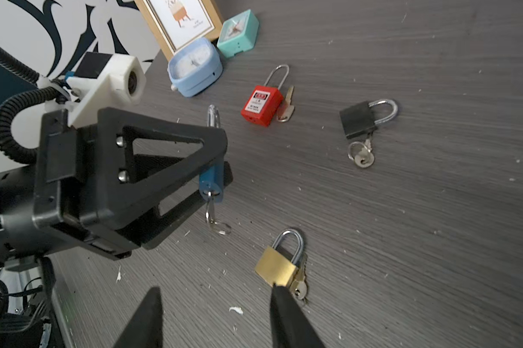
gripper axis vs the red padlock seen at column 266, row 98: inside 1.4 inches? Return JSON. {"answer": false}
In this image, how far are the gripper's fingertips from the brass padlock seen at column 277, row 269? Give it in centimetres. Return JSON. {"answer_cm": 18.9}
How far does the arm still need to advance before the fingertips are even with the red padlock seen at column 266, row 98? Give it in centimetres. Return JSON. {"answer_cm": 29.0}
